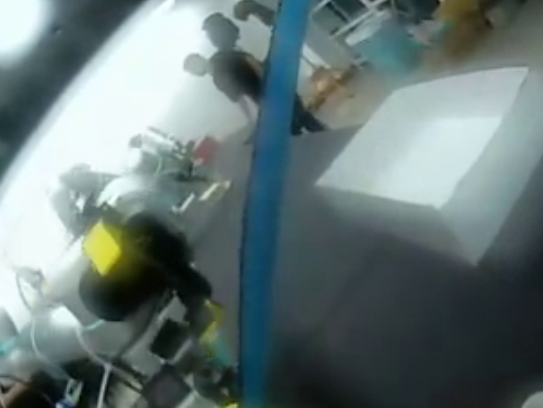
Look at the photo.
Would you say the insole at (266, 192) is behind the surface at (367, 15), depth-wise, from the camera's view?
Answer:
No
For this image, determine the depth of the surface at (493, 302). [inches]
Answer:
14.4 in
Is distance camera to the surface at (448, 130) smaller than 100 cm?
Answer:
Yes
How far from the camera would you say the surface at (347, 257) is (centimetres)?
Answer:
67.5 cm
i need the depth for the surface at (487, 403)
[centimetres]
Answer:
28.5 cm
